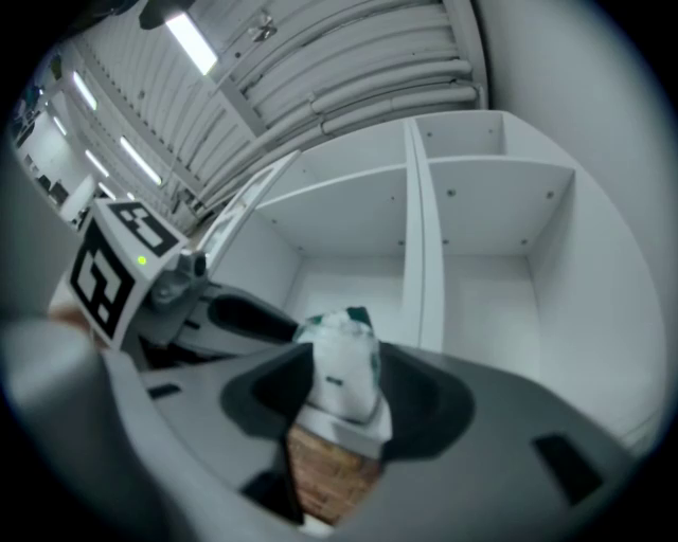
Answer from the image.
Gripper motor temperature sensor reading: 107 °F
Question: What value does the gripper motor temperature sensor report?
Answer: The gripper motor temperature sensor reports 107 °F.

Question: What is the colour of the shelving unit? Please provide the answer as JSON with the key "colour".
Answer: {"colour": "white"}

Question: depth of the pack at (345, 356)
[centimetres]
Answer: About 11.8 centimeters.

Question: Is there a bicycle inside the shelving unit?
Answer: No, there is not.

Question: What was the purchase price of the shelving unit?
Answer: The price of the shelving unit cannot be determined from the photo.

